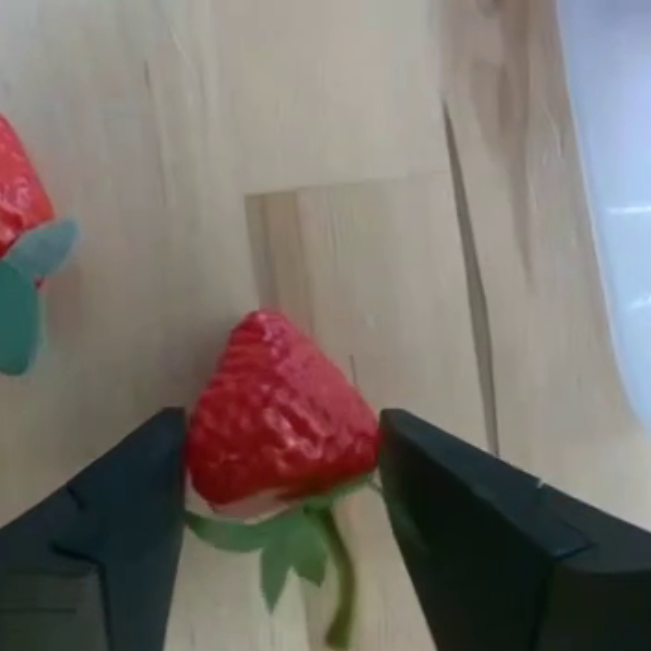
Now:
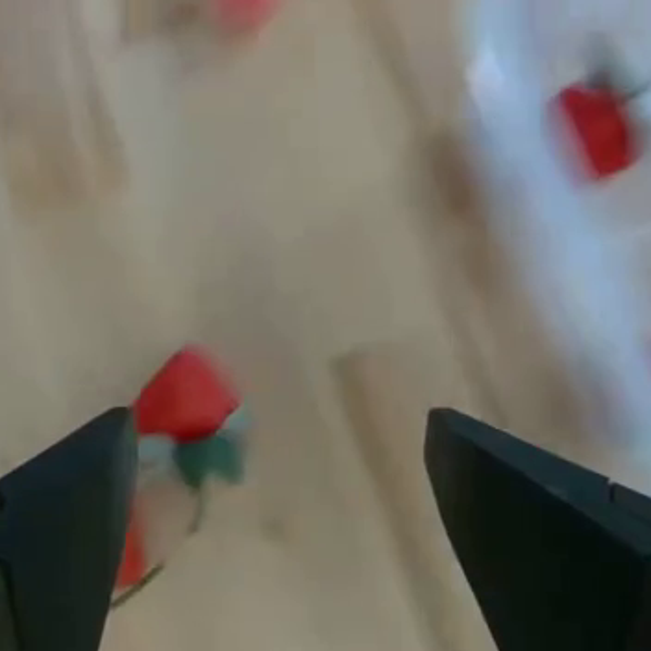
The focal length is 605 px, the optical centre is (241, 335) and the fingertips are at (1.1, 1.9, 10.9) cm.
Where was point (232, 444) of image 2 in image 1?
[29, 286]
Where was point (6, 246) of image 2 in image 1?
out of view
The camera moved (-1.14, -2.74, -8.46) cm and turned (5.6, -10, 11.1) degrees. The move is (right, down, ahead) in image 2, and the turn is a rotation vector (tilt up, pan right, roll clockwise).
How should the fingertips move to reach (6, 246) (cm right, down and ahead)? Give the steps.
In image 1: out of view, so can't triangulate
Depth ≈ 21.3 cm
Right of the camera = (x - centre x) × depth / focal length = (6 - 241) × 21.3 / 605 = -8.3 cm
Down from the camera = (y - centre y) × depth / focal length = (246 - 335) × 21.3 / 605 = -3.1 cm
From the fingertips = (right, down, depth) - fingertips = (-8.3, -3.1, 21.3) - (1.1, 1.9, 10.9) = (-9.4, -5.0, 10.4) cm
If I closed now, would that point be between the fingertips? no
